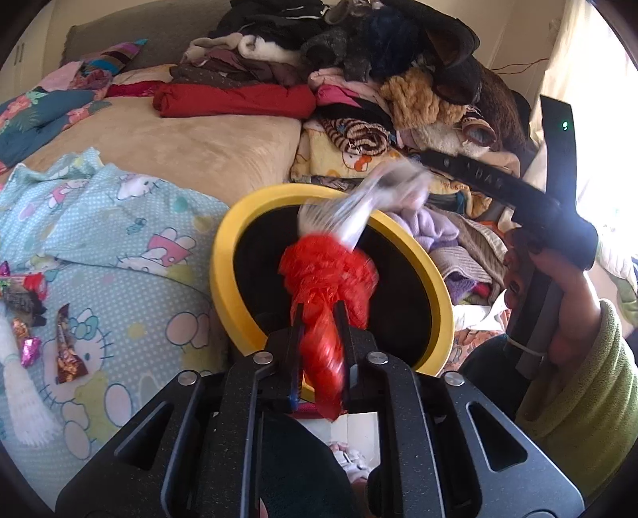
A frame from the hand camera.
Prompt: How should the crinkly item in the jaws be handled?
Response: Grip it firmly enough that it doesn't slip, then open the jaws to release it where you want it.

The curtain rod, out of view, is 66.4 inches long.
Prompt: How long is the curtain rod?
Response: 66.4 inches

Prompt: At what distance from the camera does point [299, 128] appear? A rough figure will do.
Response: 76 centimetres

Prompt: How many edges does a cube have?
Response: Twelve edges

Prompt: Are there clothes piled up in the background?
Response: Yes, a big pile.

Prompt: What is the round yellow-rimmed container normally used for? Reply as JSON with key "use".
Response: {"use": "holding trash"}

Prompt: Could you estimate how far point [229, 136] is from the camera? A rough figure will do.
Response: 49 centimetres

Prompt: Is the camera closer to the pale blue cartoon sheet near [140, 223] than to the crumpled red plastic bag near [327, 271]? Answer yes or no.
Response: no

